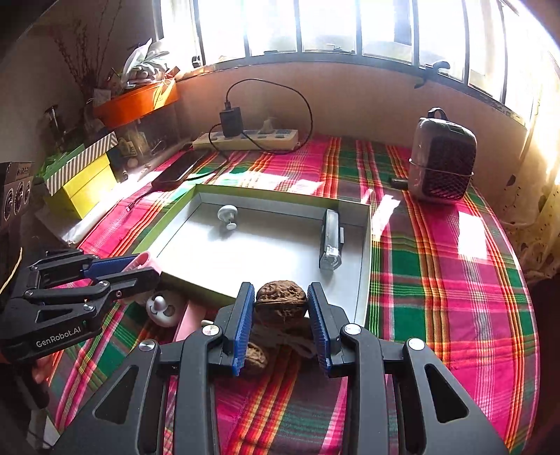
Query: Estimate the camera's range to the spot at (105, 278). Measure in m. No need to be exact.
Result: 0.11 m or so.
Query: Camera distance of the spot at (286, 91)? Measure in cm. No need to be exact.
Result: 45 cm, roughly.
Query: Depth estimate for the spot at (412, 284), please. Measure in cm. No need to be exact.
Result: The depth is 19 cm.
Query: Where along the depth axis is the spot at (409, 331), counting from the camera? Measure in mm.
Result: I'd say 157 mm.
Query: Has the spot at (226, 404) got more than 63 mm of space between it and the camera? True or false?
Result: True.
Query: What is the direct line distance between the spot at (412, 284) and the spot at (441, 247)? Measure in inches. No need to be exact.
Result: Just about 3 in.
